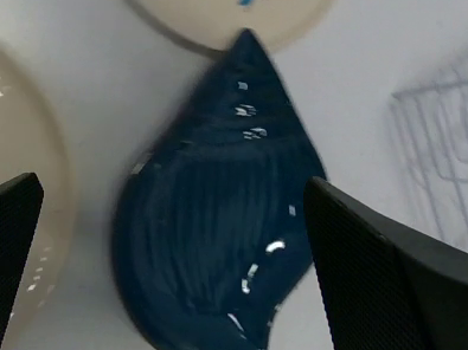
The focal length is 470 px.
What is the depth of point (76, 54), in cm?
26.8
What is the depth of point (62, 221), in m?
0.27
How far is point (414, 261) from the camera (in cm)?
8.0
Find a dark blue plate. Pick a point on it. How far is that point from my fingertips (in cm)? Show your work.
Where the fingertips would meet: at (169, 182), depth ≈ 14.9 cm
Dark blue plate: at (211, 251), depth ≈ 29.2 cm
Forward = object depth - fingertip depth = 29.2 - 14.9 = 14.3 cm
Right of the fingertips ≈ 2.1 cm
Down from the fingertips ≈ 6.1 cm
Total distance = √(forward² + right² + down²) = √(14.3² + 2.1² + 6.1²) = 15.7 cm
